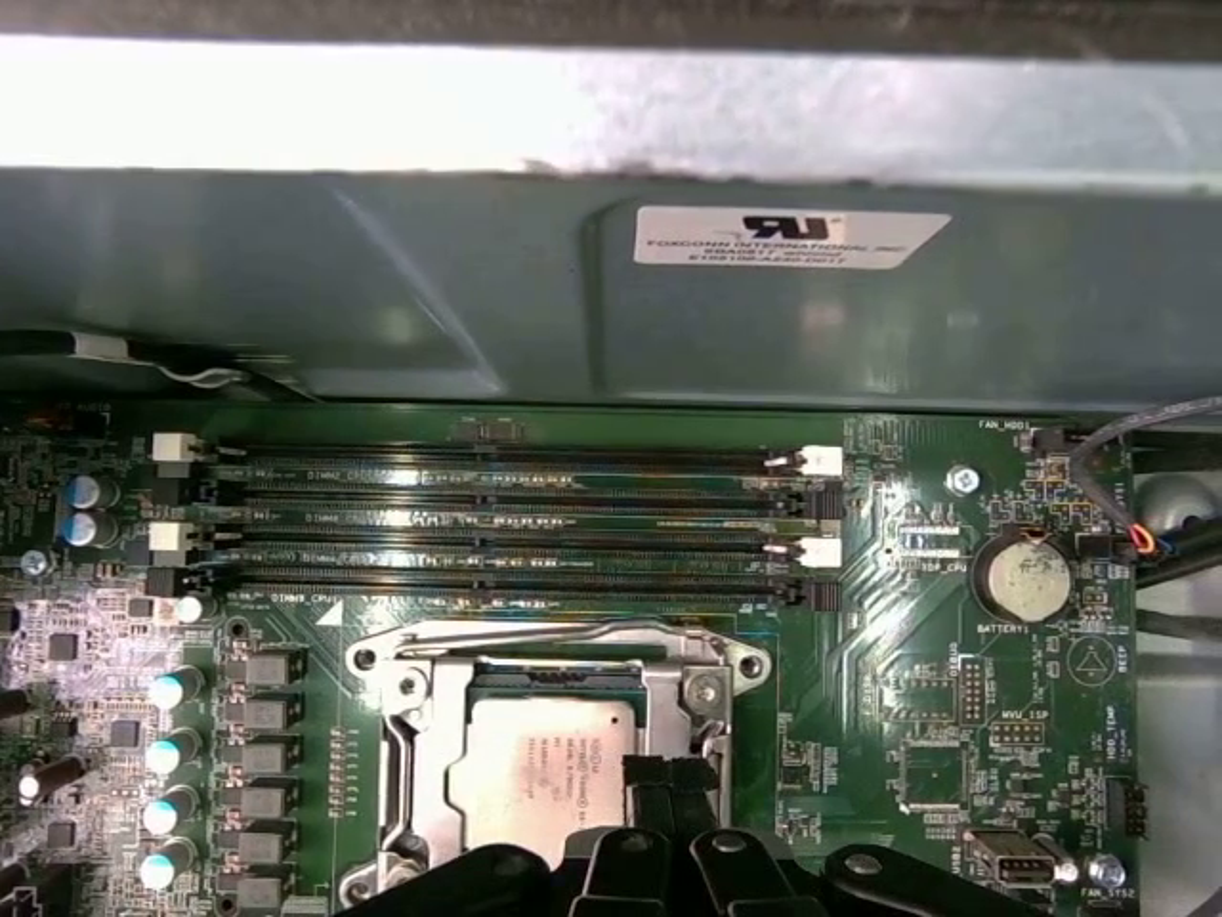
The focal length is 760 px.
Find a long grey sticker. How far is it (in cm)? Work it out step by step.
Position in the image: (715, 237)
Opposite edges: (637, 234), (927, 242)
Apparent size = √((927 − 637)² + (242 − 234)²) = 290 px
Actual size ≈ 3.0 cm
Depth = focal length × actual size / apparent size = 760 × 3.0 / 290 = 7.9 cm
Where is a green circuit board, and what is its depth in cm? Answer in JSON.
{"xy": [923, 717], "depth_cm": 18.4}
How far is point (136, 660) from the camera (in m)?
0.184
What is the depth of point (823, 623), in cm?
18.5
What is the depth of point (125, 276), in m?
0.106
